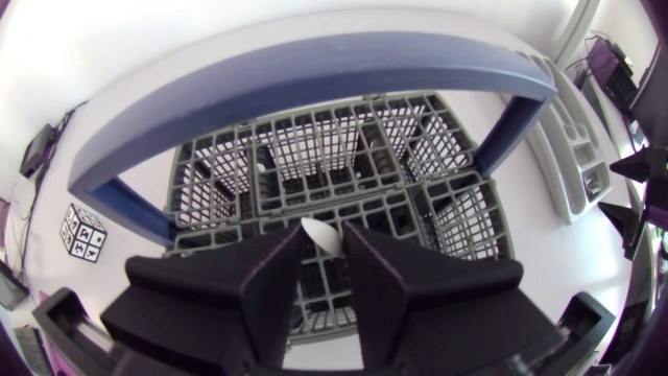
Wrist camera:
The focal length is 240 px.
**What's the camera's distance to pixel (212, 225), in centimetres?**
12.9 centimetres, roughly.

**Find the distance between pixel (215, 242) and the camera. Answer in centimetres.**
Somewhere near 12.3 centimetres.

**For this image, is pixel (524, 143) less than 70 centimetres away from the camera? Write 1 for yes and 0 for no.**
1

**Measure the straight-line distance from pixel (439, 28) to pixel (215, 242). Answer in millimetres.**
About 599 millimetres apart.

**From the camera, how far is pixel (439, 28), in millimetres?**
About 441 millimetres from the camera.

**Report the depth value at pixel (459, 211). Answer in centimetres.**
Close to 12.8 centimetres.

